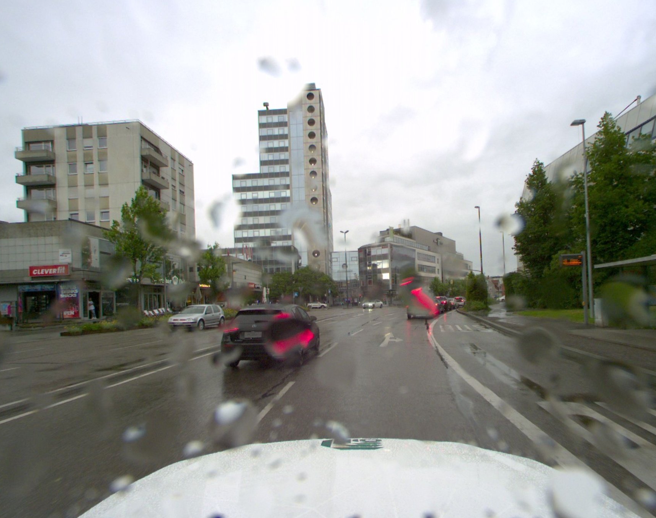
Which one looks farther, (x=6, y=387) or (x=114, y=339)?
(x=114, y=339)

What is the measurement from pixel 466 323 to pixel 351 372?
13.3m

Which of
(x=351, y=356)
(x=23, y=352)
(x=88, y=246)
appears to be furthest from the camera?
(x=88, y=246)

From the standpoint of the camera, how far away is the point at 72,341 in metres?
15.7

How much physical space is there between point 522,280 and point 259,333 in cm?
3447

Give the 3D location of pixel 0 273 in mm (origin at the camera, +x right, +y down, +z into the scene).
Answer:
(-25158, 1250, 30047)

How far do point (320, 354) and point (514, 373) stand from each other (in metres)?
4.69

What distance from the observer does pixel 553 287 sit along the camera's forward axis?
28.8 meters

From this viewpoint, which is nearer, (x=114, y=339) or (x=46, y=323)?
(x=114, y=339)

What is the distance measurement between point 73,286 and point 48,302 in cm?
265

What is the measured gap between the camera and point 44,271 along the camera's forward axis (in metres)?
29.4

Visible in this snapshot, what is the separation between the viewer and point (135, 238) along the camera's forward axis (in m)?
30.2

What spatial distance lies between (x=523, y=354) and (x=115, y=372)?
9415mm

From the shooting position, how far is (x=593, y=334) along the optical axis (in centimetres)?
1173

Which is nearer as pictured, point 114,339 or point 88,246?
point 114,339

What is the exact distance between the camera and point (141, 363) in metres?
9.10

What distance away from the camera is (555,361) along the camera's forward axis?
7.71 meters

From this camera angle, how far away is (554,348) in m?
9.97

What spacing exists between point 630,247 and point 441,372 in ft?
71.4

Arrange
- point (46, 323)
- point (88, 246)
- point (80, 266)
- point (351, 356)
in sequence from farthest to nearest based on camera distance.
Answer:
point (88, 246) → point (80, 266) → point (46, 323) → point (351, 356)

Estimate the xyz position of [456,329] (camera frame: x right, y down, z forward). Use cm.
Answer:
(564, 307, 1574)

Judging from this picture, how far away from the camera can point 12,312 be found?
24522 millimetres

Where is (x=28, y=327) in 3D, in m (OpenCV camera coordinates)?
(-19.24, 4.48, 24.72)
